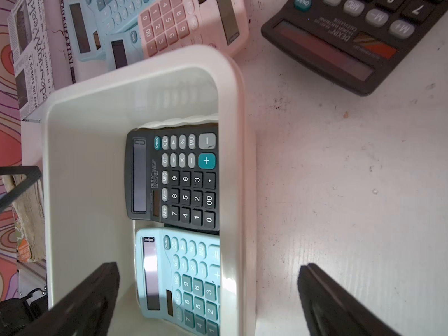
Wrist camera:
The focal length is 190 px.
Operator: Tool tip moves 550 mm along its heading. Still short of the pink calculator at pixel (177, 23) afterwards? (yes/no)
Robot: no
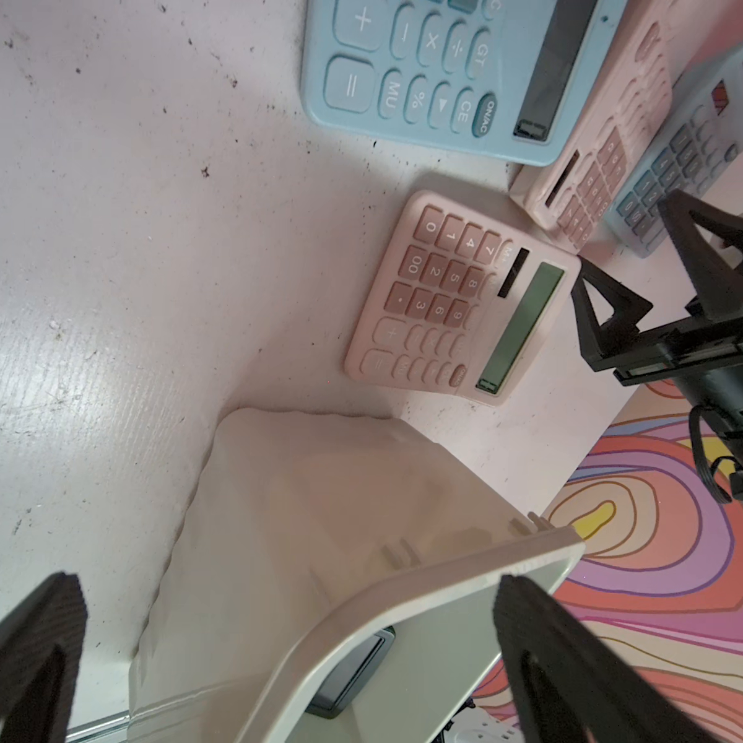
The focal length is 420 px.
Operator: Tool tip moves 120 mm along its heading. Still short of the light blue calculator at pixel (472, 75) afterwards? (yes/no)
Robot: yes
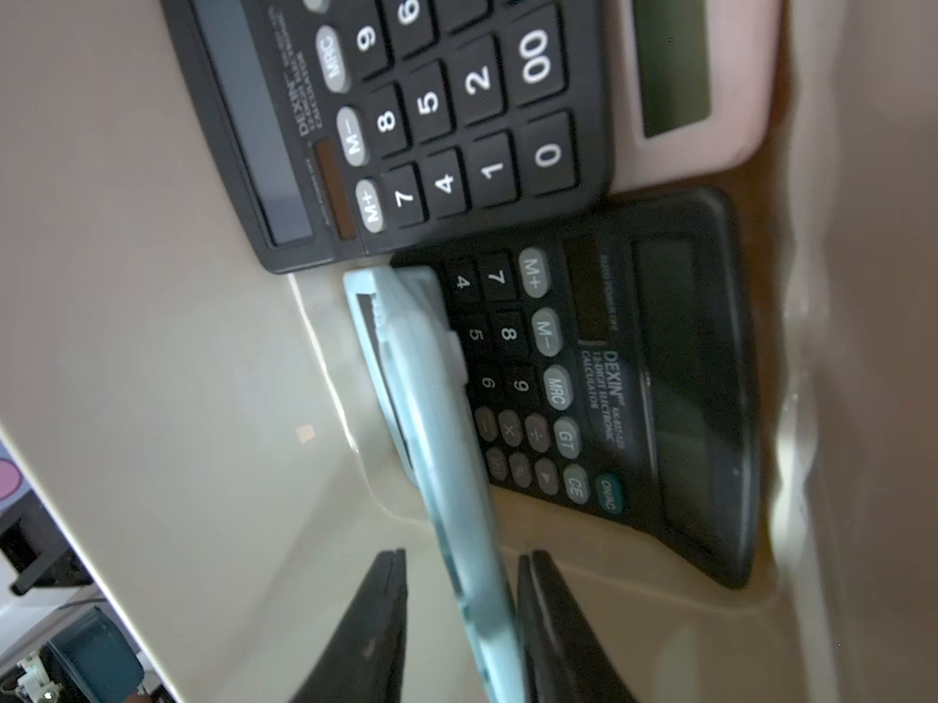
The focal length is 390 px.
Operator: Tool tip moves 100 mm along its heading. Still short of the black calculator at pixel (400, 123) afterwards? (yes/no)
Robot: no
